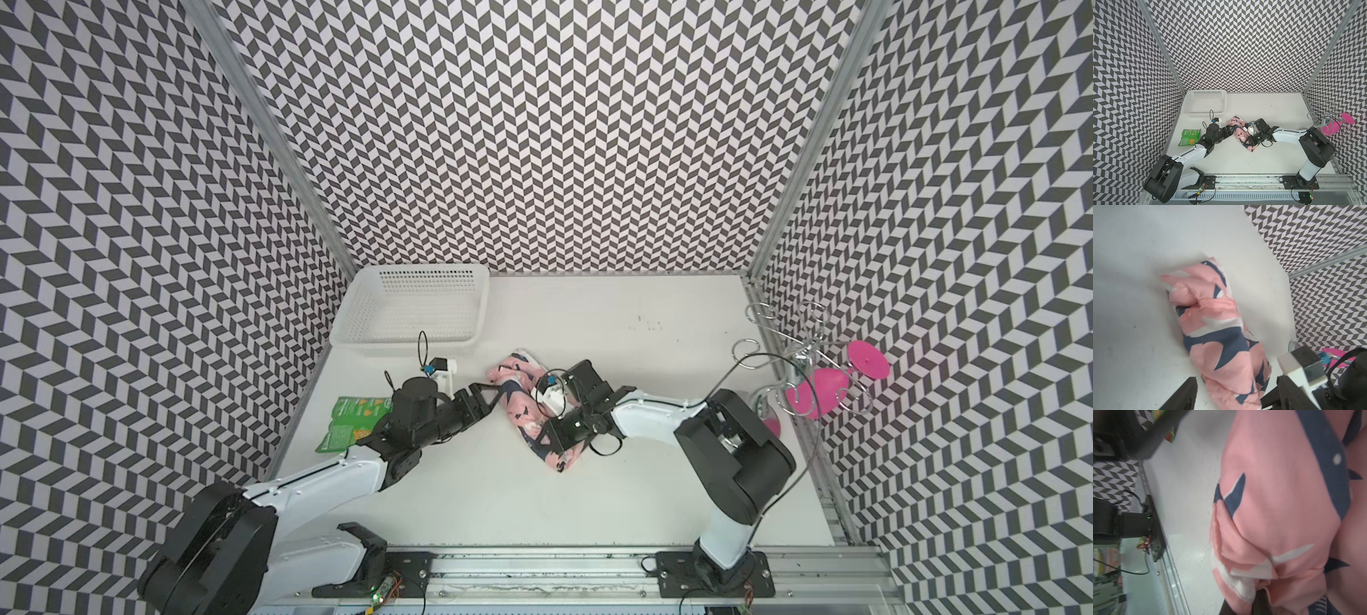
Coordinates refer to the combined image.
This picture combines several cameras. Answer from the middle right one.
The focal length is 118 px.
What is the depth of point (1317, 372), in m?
0.15
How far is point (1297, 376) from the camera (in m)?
0.14
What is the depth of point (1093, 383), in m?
0.10
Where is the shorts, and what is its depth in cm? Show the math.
Location: (1218, 345)
Edges: (1189, 354), (1245, 325)
Apparent span = sqrt((1245 - 1189)**2 + (354 - 325)**2) = 63 px
Physical span ~ 7.9 cm
Depth = focal length * physical span / apparent span = 118 * 7.9 / 63 = 14.8 cm
